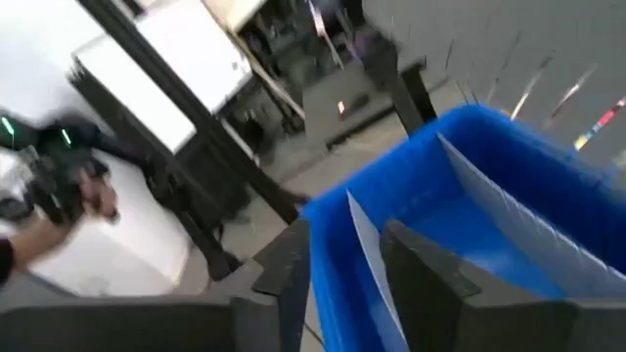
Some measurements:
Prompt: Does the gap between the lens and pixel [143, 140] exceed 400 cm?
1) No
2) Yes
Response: 1

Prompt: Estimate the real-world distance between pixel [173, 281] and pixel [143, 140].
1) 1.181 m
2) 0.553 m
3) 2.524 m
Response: 1

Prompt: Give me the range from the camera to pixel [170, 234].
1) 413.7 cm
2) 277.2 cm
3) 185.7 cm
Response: 2

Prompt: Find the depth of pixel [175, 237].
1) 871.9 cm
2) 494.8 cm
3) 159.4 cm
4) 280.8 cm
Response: 4

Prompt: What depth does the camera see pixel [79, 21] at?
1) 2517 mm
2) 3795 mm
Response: 1

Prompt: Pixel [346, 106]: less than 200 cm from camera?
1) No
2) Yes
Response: 2

